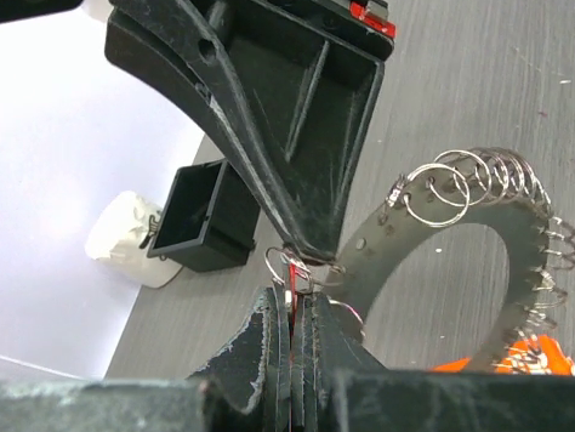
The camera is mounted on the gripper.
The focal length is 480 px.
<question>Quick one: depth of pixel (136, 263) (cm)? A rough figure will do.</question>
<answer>67</answer>
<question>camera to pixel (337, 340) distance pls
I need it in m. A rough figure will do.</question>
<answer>0.10</answer>
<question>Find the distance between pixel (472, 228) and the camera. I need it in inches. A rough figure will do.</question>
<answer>16</answer>
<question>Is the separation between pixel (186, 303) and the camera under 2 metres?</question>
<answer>yes</answer>
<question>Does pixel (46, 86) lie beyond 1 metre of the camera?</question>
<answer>no</answer>
